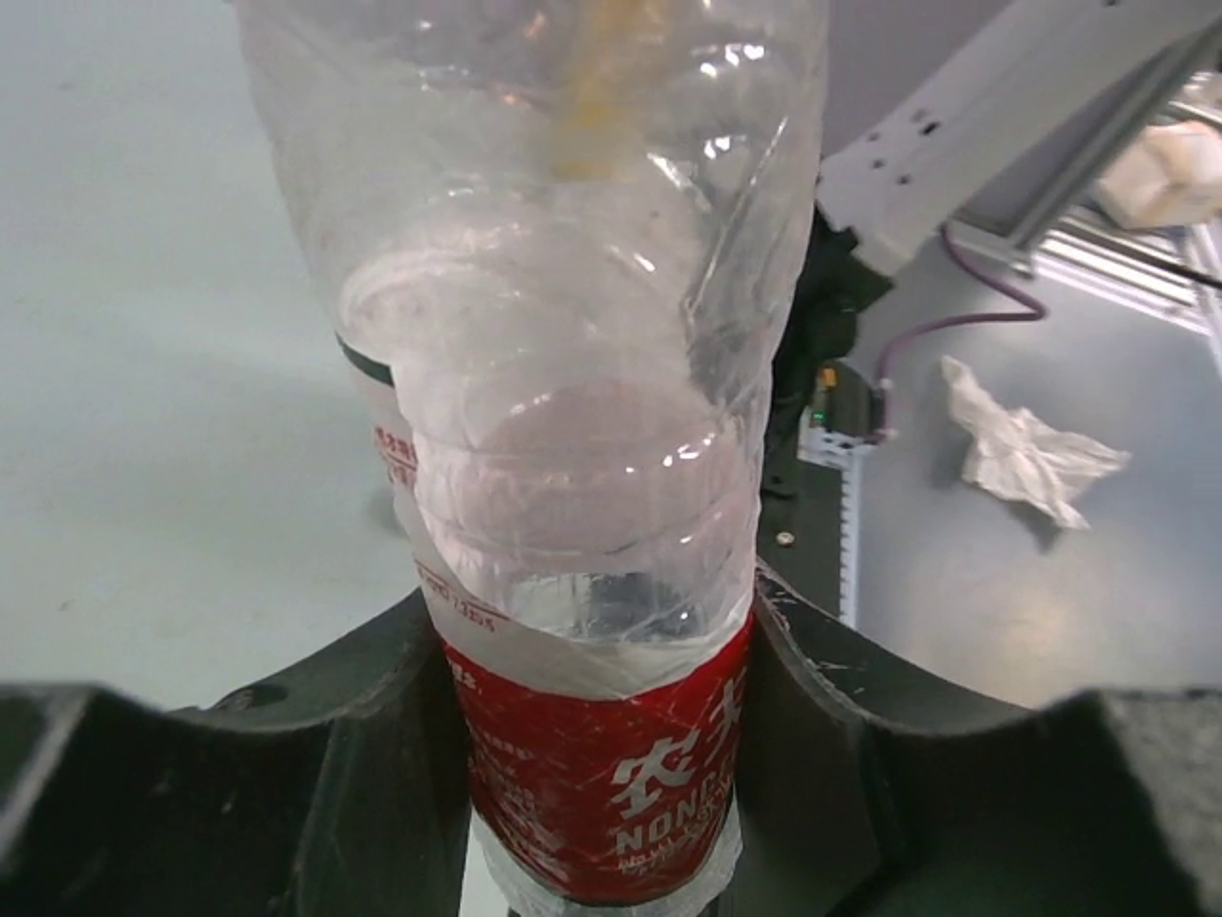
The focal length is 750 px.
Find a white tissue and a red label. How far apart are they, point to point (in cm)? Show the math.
White tissue: at (1041, 467), depth: about 55.0 cm
Red label: at (604, 793), depth: about 9.6 cm
Offset in the image plane: about 31.9 cm
Depth offset = 55.0 - 9.6 = 45.4 cm
Distance = sqrt(offset in the image plane^2 + depth offset^2) = sqrt(31.9^2 + 45.4^2) = 55.5 cm
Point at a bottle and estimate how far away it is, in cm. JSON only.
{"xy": [548, 199], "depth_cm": 6.9}
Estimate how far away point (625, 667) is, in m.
0.083
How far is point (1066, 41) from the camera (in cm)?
33.9
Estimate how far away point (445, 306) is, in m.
0.070
